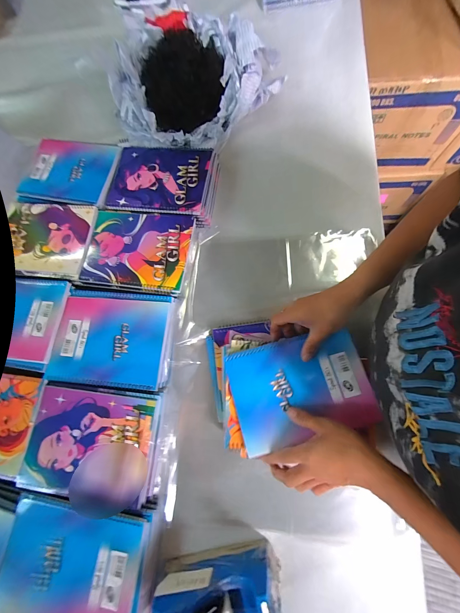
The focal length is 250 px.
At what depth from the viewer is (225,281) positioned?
49.3 cm

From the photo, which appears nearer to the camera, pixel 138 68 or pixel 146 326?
pixel 146 326

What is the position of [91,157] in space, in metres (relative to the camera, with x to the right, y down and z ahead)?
(-0.301, -0.323, 0.544)

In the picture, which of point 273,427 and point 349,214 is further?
point 349,214

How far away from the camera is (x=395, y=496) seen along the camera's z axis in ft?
0.876

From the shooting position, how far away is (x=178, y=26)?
1.714 feet

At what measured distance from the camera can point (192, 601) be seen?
307 mm

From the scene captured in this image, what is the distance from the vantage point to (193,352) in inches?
17.88

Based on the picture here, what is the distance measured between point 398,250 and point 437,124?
69.0 cm

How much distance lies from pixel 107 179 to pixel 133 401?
0.445 metres

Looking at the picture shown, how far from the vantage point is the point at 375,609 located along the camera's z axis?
343 millimetres

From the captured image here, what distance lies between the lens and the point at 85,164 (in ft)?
1.772

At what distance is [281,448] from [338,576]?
20.0 cm

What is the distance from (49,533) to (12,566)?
0.068 m

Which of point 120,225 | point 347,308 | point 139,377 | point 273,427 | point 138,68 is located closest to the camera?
point 347,308

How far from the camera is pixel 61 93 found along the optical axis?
671mm

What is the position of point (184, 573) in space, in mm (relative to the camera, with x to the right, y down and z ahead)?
(-63, 372, 350)

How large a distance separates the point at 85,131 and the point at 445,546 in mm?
1010

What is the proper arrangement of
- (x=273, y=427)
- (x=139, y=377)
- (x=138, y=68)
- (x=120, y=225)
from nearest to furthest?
(x=273, y=427), (x=139, y=377), (x=120, y=225), (x=138, y=68)

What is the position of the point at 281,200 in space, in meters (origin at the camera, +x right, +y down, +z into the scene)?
(0.105, -0.214, 0.509)

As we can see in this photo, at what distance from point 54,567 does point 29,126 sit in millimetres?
942

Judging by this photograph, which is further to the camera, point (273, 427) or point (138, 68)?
point (138, 68)

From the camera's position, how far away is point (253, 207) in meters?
0.516
